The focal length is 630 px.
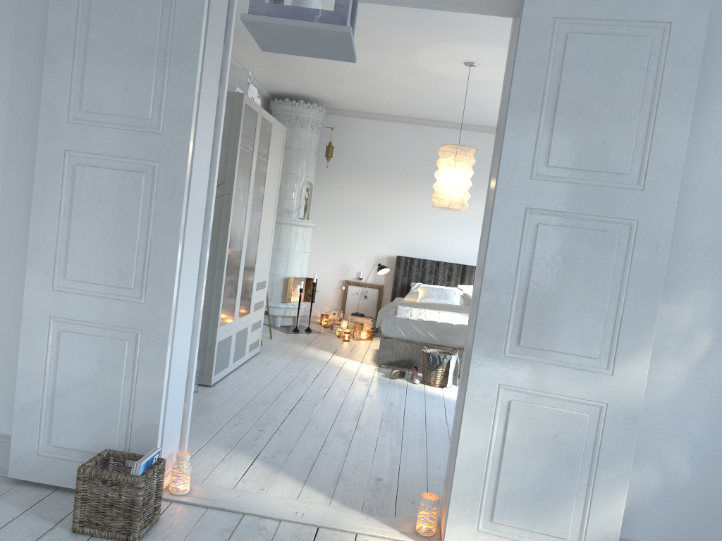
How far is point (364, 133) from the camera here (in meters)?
8.14

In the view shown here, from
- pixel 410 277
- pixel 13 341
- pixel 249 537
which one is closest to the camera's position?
pixel 249 537

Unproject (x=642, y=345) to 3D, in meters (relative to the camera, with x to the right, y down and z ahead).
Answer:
(1.08, 0.24, 2.39)

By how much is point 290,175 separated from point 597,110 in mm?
5485

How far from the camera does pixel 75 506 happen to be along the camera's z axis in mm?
2430

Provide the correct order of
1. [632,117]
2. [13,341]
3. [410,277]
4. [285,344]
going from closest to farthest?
1. [632,117]
2. [13,341]
3. [285,344]
4. [410,277]

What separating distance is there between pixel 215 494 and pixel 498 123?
2.14 meters

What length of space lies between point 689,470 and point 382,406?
2.50 m

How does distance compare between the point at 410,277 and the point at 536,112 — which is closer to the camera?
the point at 536,112

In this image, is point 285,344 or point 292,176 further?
point 292,176

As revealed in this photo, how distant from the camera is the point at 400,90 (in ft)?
21.6

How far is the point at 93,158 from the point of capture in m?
2.64

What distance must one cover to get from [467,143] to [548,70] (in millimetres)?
5716

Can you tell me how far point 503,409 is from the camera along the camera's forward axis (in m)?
2.54

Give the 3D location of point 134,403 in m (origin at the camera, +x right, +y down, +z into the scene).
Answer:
(-0.98, 0.53, 2.70)

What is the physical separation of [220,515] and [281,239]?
508cm

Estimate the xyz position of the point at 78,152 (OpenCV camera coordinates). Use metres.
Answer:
(-1.19, -0.55, 2.64)

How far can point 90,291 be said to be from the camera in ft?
8.80

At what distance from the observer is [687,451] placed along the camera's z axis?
2.57 metres

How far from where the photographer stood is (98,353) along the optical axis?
2695mm

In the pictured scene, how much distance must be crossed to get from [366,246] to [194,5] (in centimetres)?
578

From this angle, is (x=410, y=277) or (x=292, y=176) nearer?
(x=292, y=176)

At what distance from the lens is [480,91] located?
616 centimetres
